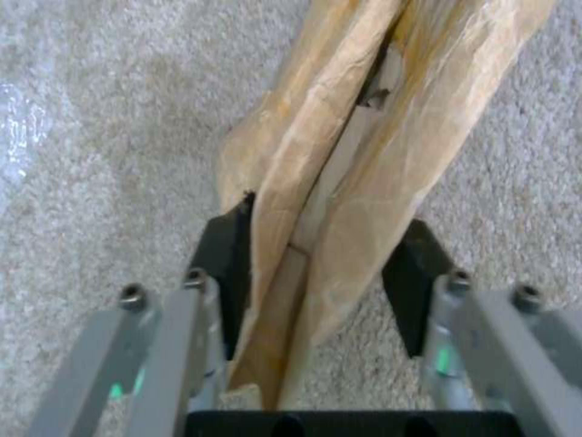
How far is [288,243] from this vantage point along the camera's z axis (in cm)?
11.2

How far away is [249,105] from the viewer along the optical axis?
0.447 feet

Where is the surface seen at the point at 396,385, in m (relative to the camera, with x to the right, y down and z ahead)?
(0.044, 0.052, 0.125)

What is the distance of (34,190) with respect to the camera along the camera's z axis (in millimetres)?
131

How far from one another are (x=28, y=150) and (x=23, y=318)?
5.6 centimetres

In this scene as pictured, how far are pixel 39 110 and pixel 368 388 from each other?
6.84 inches

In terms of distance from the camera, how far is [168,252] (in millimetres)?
129

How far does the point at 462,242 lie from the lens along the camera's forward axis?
0.425ft

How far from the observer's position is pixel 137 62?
136mm

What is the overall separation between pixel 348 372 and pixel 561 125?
0.418 ft

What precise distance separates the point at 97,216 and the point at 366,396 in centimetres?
13.0

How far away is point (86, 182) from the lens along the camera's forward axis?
0.13 metres

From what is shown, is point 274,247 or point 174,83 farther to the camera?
point 174,83

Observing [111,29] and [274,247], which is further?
[111,29]

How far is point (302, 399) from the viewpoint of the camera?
0.402ft

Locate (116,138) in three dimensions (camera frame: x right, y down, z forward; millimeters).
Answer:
(-80, -28, 133)
